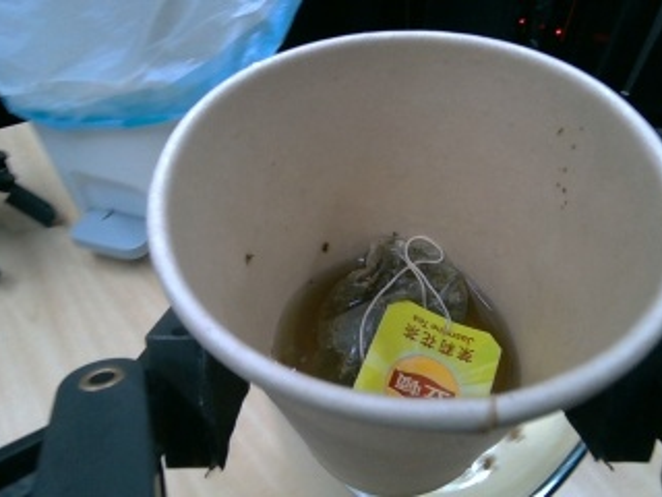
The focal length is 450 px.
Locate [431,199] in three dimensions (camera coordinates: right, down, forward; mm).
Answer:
(26, -13, 117)

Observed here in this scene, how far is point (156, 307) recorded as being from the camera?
0.36 meters

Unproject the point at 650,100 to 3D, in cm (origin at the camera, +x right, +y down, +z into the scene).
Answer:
(137.6, -63.8, 185.4)

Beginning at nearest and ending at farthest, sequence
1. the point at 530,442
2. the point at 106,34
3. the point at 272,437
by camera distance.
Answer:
the point at 530,442
the point at 106,34
the point at 272,437

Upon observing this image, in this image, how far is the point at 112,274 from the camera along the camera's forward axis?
38.0 centimetres

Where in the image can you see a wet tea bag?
(387, 278)

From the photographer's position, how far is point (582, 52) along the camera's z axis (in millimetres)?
1857

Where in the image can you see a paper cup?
(412, 237)

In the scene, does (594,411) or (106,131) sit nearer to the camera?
(594,411)

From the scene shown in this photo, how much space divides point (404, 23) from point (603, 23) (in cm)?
89.0

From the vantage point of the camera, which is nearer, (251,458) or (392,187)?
(392,187)

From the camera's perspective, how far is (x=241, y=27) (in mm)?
273

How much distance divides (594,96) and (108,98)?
11.07 inches

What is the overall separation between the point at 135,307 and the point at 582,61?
6.699 ft

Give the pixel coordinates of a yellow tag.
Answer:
[429,357]

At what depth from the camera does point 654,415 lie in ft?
0.23

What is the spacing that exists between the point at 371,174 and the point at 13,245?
1.337ft

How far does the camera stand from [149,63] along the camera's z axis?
26.6 centimetres

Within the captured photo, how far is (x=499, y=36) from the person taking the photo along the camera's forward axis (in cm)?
166.7

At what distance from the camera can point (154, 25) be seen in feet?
0.84
